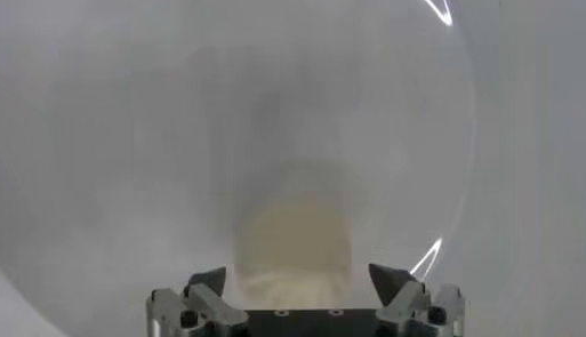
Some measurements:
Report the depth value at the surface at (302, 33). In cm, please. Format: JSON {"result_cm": 25.0}
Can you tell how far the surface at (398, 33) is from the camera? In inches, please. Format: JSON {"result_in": 10.6}
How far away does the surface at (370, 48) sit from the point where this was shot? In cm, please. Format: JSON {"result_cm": 26.6}
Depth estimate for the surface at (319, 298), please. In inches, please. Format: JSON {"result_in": 10.2}
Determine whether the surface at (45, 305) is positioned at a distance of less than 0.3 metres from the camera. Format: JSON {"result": true}
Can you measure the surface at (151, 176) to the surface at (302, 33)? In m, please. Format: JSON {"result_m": 0.132}
